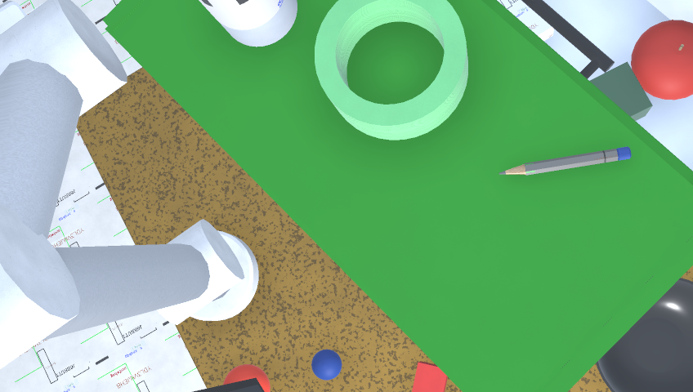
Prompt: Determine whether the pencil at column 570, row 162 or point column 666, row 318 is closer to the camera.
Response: pencil at column 570, row 162

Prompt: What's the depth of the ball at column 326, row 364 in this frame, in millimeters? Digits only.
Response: 1142

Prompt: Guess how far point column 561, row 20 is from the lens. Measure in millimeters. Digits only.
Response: 702

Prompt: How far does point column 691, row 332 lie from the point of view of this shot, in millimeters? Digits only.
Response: 1106

